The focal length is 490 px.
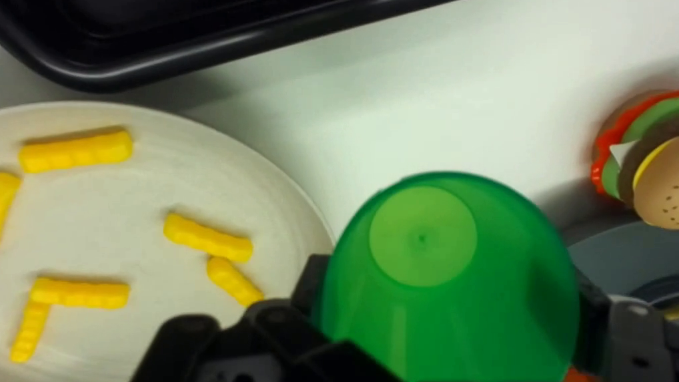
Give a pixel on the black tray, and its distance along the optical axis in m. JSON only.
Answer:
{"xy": [307, 19], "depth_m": 0.214}

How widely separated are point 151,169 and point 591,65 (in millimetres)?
246

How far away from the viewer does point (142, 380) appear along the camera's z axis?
93 millimetres

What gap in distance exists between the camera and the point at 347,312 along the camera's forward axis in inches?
5.86

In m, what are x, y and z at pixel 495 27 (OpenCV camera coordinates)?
(0.078, -0.083, 0.251)

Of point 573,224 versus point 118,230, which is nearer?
point 118,230

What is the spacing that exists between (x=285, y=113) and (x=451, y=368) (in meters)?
0.158

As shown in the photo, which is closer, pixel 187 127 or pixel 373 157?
pixel 187 127

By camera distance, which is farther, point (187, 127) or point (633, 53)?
point (633, 53)

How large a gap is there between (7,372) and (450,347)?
30.5cm

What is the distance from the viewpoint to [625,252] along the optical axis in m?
0.350

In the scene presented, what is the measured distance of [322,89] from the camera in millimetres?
255

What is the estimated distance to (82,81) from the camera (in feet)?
0.682

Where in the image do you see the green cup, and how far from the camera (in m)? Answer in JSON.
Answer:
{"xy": [427, 237], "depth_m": 0.164}

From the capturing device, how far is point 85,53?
0.206 metres

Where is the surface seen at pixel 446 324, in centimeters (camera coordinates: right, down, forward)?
(3.5, 4.4, 15.9)

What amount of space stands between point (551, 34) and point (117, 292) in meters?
0.287

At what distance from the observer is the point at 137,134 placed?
0.246 meters

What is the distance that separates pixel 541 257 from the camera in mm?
149
